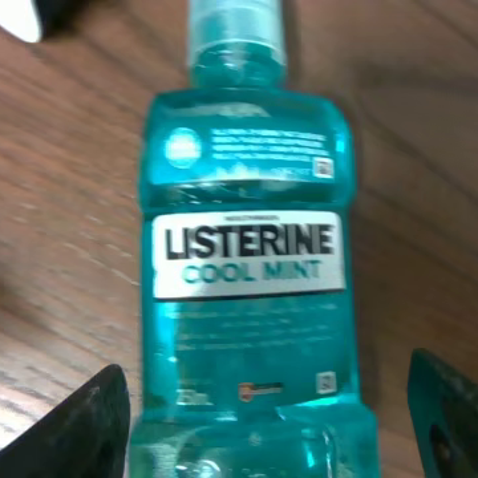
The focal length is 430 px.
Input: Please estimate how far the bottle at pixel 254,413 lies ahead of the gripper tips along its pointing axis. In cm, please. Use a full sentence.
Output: Along the tool axis, the bottle at pixel 254,413 sits beyond the tool tip by 0.9 cm.
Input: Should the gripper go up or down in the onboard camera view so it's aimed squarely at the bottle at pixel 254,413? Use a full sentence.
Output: In the camera picture, the jaws need to travel toward the bottle at pixel 254,413 by going down.
